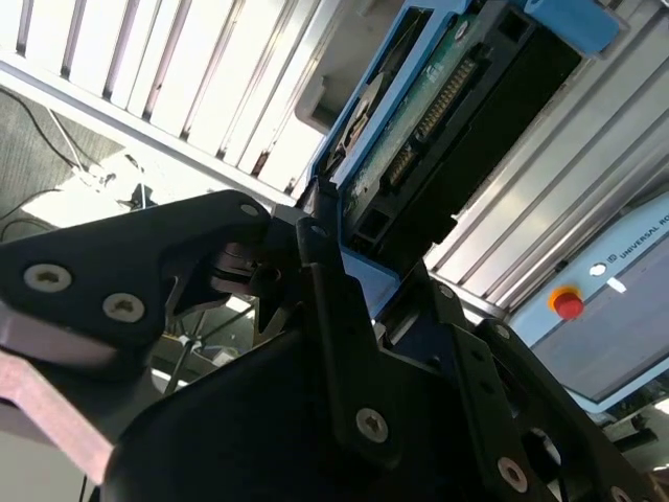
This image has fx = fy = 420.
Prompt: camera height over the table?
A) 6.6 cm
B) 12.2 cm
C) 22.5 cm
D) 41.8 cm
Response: D

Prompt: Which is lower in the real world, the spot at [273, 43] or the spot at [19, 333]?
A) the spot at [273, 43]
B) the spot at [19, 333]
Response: A

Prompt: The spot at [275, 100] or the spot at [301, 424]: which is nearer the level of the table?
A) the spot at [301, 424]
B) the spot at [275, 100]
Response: B

